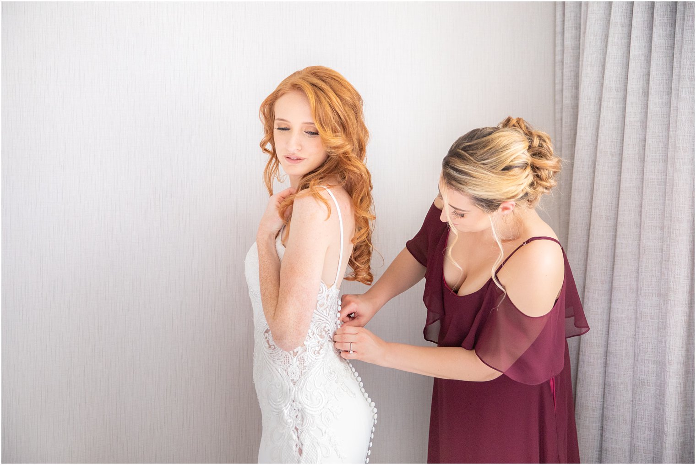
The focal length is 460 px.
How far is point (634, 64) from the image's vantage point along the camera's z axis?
1.51 meters

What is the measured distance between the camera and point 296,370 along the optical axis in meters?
1.24

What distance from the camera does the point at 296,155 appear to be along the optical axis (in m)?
1.28

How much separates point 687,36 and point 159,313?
6.38ft

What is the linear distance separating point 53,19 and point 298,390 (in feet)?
4.84

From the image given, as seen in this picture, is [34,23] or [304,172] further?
[34,23]

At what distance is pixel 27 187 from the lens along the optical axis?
1595 mm

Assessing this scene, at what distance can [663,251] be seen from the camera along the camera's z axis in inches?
56.9

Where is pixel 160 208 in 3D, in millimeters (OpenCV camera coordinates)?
(-679, -86, 1686)

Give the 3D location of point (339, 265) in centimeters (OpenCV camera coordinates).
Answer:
(-2, 9, 128)

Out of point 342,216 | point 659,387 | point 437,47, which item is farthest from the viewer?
point 437,47

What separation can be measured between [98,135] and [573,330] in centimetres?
170

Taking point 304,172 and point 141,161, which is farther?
point 141,161

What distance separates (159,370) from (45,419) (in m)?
0.42

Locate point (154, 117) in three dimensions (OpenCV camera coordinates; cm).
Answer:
(-69, -41, 165)

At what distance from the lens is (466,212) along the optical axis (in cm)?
120

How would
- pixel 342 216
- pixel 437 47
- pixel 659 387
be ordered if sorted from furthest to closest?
pixel 437 47 > pixel 659 387 > pixel 342 216

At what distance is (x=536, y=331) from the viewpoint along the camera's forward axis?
1.17 metres

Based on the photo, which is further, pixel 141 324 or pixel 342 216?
pixel 141 324

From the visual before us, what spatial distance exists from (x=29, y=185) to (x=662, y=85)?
2106 mm

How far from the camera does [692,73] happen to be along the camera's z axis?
1.35 metres

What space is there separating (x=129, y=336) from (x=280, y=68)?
113 cm

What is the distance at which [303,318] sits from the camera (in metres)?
1.19
